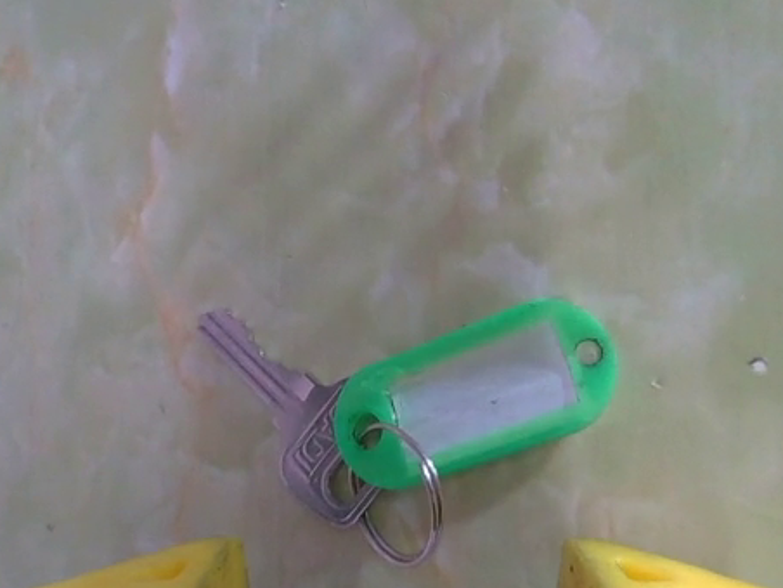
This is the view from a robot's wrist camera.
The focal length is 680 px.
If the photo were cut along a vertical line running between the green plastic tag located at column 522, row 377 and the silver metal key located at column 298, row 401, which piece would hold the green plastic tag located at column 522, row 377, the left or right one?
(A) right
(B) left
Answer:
A
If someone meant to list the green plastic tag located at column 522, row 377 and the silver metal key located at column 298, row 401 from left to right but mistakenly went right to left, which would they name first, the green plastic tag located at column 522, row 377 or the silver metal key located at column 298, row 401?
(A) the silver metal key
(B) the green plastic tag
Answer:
B
